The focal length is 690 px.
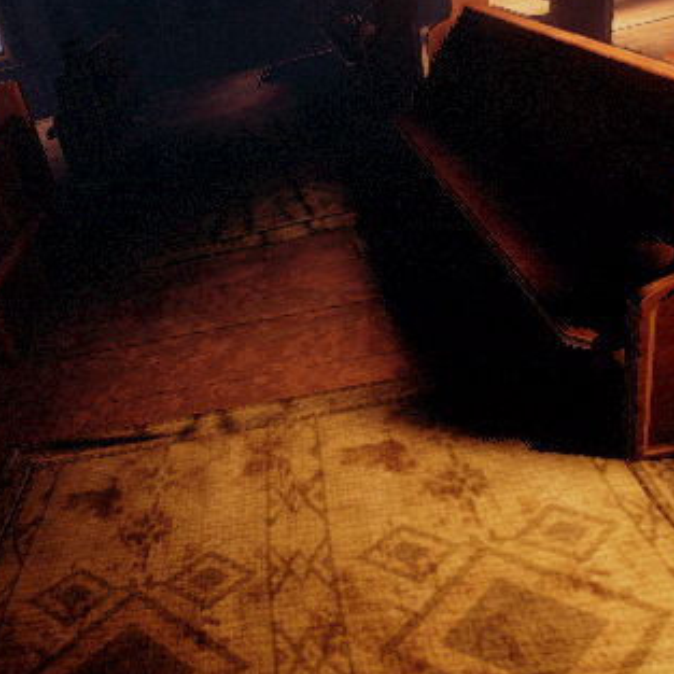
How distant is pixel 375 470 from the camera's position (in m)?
2.62

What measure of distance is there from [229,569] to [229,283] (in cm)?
215

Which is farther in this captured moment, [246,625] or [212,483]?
[212,483]

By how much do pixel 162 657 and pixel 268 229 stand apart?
10.1 feet

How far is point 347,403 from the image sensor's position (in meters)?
2.97

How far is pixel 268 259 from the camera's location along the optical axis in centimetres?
433

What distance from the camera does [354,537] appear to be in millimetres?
2372

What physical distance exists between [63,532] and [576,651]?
172 cm

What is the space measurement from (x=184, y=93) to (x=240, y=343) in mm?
6969

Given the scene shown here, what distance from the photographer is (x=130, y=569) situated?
2352 mm

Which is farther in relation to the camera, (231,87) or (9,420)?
(231,87)

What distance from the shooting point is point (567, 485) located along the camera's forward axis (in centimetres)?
246

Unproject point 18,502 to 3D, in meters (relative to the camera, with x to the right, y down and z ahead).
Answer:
(-1.31, 0.68, 2.71)

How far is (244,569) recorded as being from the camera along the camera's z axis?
231 centimetres

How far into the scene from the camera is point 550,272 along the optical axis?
2666mm

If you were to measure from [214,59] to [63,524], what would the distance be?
28.7ft

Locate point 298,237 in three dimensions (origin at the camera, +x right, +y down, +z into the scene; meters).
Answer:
(-0.27, -0.65, 4.49)

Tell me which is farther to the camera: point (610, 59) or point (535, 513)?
point (610, 59)

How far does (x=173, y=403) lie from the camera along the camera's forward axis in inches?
125

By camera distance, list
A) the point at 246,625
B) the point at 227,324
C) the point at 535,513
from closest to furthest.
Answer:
the point at 246,625
the point at 535,513
the point at 227,324

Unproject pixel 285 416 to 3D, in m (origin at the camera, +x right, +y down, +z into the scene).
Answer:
(-0.24, 0.33, 2.95)

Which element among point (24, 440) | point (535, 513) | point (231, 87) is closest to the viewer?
point (535, 513)

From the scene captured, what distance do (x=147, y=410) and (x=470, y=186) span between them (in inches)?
74.2
